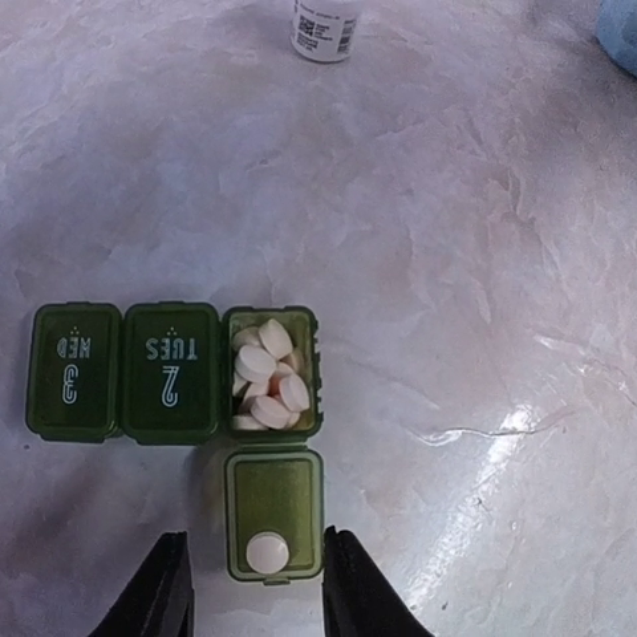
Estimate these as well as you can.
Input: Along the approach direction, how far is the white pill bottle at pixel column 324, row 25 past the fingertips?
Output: 6.4 in
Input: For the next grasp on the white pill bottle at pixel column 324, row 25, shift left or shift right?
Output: right
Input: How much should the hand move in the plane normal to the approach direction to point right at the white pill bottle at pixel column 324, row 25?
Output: 1.3 in to the right and 5.0 in up
